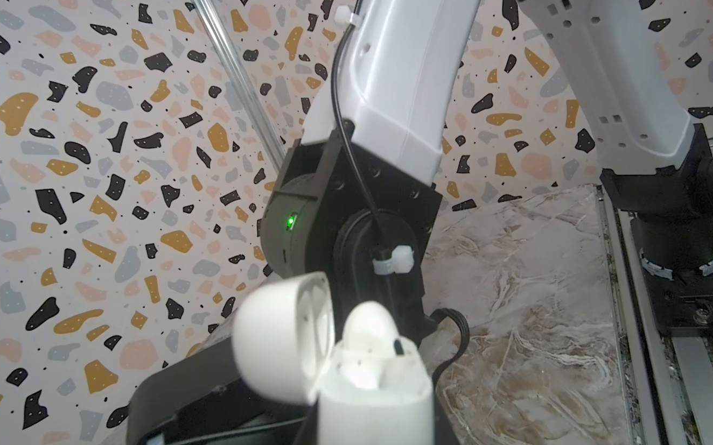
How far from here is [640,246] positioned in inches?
16.87

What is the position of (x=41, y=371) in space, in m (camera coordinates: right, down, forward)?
(-0.476, 0.209, 0.582)

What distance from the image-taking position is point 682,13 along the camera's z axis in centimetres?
51.0

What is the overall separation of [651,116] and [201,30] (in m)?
0.916

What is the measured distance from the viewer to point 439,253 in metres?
0.642

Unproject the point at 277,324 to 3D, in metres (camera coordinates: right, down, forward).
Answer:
(-0.015, 0.018, 0.070)

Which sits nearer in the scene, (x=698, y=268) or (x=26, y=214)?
(x=698, y=268)

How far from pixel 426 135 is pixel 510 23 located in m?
0.612

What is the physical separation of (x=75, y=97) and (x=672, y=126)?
2.787 ft

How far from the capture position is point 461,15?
17.1 cm

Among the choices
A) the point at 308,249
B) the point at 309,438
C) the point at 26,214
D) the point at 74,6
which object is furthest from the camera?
the point at 74,6

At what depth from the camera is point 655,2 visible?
0.517 m

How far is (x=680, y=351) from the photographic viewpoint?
12.43 inches

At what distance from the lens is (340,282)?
0.143 meters

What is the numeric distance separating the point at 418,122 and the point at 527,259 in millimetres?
437

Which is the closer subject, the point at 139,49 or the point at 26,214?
the point at 26,214

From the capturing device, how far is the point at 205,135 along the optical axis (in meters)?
0.850

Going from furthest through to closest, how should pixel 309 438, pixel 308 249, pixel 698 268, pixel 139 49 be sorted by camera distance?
pixel 139 49
pixel 698 268
pixel 308 249
pixel 309 438

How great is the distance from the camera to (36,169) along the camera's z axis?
601 mm

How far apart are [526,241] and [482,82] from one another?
0.323m

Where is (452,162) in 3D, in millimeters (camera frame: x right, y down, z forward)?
(217, -125, 799)

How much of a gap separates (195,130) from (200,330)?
1.342 feet
